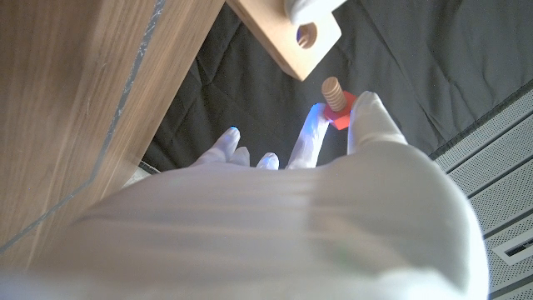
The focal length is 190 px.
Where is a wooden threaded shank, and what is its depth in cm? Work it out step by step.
Location: (331, 91)
Edge pixels: (326, 79), (341, 110)
Size in pixels = √((341 - 326)² + (110 - 79)²) = 34 px
Real size ≈ 2.0 cm
Distance = focal length · real size / size in pixels = 190 · 2.0 / 34 = 11.2 cm
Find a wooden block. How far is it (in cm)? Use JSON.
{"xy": [298, 52], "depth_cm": 9.0}
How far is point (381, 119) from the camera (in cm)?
8.5
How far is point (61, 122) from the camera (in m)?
0.197
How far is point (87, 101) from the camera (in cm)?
21.5
